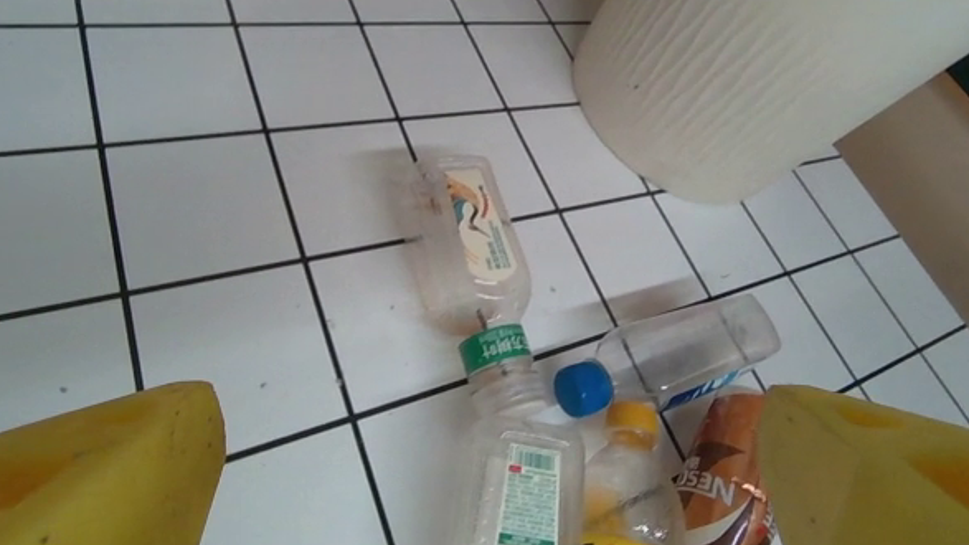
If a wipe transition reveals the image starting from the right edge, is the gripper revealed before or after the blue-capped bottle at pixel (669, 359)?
After.
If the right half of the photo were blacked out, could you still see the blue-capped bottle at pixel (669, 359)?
No.
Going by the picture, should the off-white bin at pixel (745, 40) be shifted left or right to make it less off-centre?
Left.
